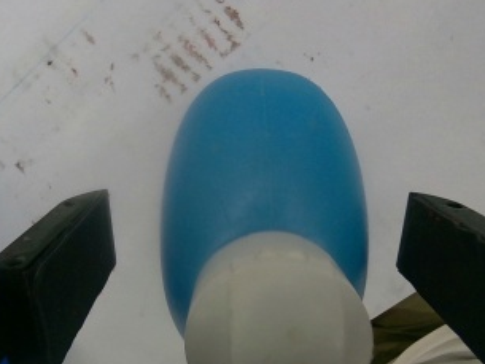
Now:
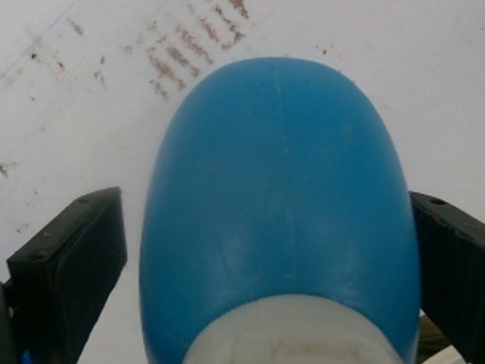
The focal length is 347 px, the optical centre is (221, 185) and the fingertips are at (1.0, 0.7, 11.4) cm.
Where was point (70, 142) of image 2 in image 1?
[82, 141]
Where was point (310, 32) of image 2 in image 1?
[299, 41]
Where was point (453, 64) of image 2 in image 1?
[427, 69]
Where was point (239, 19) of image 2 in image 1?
[235, 30]
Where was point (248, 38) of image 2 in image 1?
[244, 47]
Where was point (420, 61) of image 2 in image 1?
[397, 66]
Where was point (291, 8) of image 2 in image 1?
[282, 20]
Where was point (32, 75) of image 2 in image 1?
[48, 80]
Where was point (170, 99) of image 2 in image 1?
[173, 101]
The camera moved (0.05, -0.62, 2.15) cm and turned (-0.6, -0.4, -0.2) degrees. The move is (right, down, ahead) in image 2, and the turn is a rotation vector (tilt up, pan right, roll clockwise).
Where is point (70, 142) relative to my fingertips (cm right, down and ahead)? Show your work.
In image 1: (82, 141)
Lens distortion: small
Corrected for the turn = (82, 141) rotated by (0.6, 0.4, 0.2) degrees = (85, 137)
Shift in x = 85 - 70 = 15 px
Pixels from centre = 85 - 221 = -136 px
Depth = (focal length * move right - pixels from centre * move ahead) / shift = (347 * 0.05 - (-136) * 2.15) / 15 = (17.35 - (-292.4)) / 15 = 309.75 / 15 = 20.6 cm
Right of the camera = (x - centre x) * depth / focal length = (70 - 221) * 20.6 / 347 = -9.0 cm
Down from the camera = (y - centre y) * depth / focal length = (142 - 185) * 20.6 / 347 = -2.6 cm
From the fingertips = (right, down, depth) - fingertips = (-9.0, -2.6, 20.6) - (1.0, 0.7, 11.4) = (-10.0, -3.3, 9.2) cm
Between the fingers? no
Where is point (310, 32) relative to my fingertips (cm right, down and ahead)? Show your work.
In image 1: (299, 41)
Lens distortion: small
Corrected for the turn = (299, 41) rotated by (0.6, 0.4, 0.2) degrees = (302, 37)
Shift in x = 302 - 310 = -8 px, too small to triangulate
Estimated depth: about 19.2 cm
Right of the camera = (x - centre x) * depth / focal length = (310 - 221) * 19.2 / 347 = 4.9 cm
Down from the camera = (y - centre y) * depth / focal length = (32 - 185) * 19.2 / 347 = -8.5 cm
From the fingertips = (right, down, depth) - fingertips = (4.9, -8.5, 19.2) - (1.0, 0.7, 11.4) = (3.9, -9.2, 7.8) cm
Between the fingers? no
